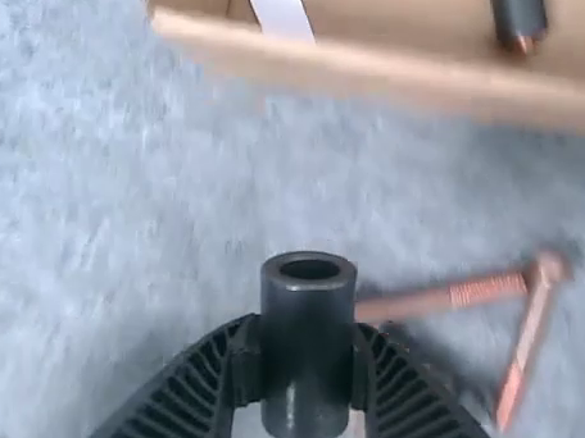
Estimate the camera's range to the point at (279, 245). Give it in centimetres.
23.5 centimetres.
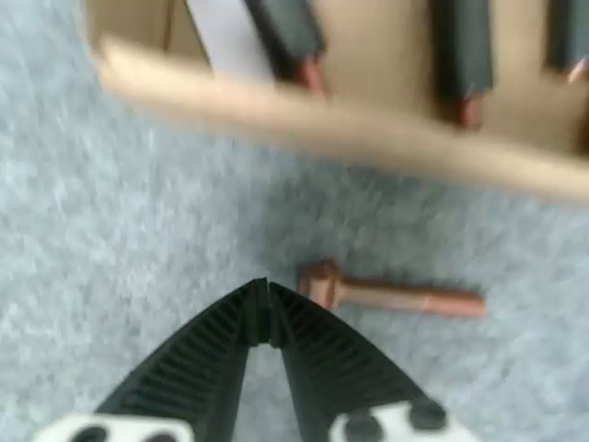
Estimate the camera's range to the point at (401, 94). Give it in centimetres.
14.7 centimetres.
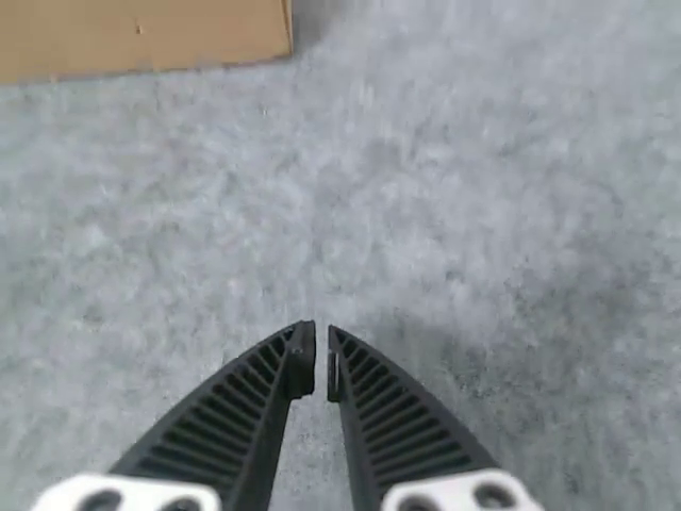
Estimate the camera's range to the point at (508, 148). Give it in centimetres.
21.5 centimetres.
